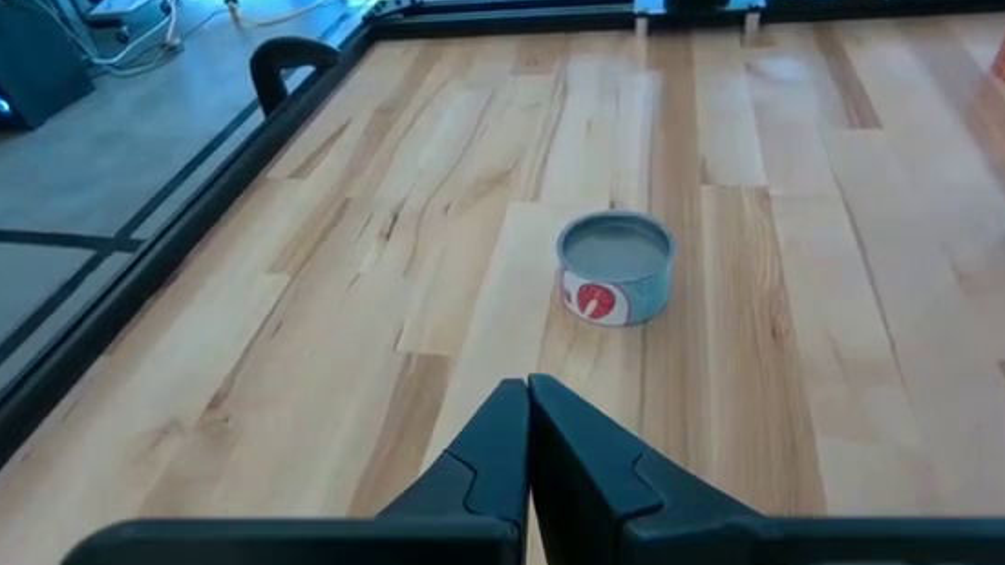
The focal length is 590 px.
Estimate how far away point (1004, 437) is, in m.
0.255
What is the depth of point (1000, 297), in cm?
31.0
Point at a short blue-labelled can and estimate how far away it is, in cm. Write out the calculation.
Pixel: (614, 267)
Endpoints: (560, 268), (673, 268)
Size in the image = 673 - 560 = 113 px
Physical size ≈ 6.0 cm
Depth = focal length × physical size / size in the image = 590 × 6.0 / 113 = 31.3 cm
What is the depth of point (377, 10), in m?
0.728
